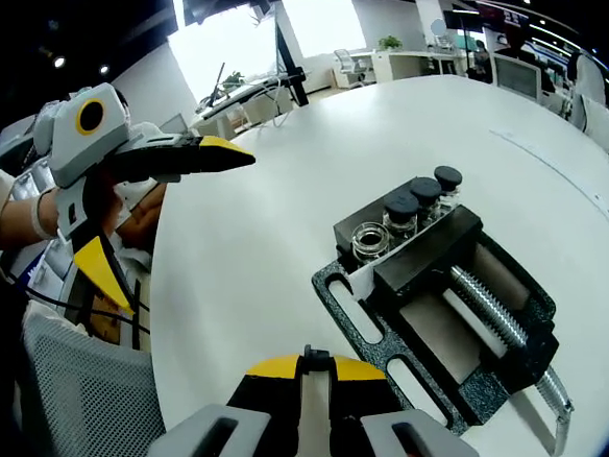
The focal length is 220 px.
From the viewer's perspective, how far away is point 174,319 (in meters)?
0.175

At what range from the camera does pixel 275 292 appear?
0.540 feet

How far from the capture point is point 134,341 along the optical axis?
3.184 feet

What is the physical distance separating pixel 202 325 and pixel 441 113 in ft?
1.573

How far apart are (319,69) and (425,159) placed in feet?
14.612

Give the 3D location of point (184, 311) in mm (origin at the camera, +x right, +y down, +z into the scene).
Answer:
(-117, 77, 179)

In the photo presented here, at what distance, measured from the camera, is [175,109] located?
10.009ft

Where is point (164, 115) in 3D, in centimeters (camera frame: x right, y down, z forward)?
(-252.1, -211.1, 302.2)

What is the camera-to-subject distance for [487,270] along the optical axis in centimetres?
10.2

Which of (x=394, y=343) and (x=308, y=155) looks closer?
(x=394, y=343)

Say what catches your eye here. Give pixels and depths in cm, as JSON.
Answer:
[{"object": "end vial", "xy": [368, 239], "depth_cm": 11.8}, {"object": "dark stopper", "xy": [316, 355], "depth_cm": 11.3}]

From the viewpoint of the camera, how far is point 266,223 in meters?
0.227

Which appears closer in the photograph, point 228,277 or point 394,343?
point 394,343

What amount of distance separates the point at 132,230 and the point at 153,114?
367.9 centimetres

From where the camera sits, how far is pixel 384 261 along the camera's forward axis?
0.355ft

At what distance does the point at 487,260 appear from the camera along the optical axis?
0.107 metres

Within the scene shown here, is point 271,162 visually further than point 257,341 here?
Yes

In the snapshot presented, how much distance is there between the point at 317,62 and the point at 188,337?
463.6 cm
